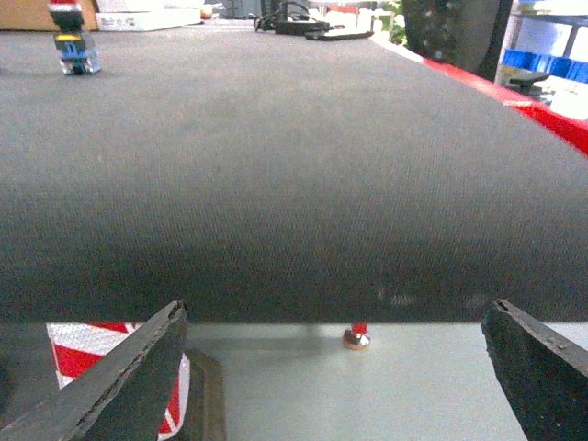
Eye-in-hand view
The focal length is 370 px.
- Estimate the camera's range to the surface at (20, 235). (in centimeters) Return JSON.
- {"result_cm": 16.6}
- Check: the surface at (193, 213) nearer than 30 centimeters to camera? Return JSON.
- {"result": true}
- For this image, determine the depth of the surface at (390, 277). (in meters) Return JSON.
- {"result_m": 0.178}
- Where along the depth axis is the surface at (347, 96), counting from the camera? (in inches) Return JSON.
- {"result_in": 12.3}
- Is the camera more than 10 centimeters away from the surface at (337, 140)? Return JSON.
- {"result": true}
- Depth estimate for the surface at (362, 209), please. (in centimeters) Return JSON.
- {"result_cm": 17.5}
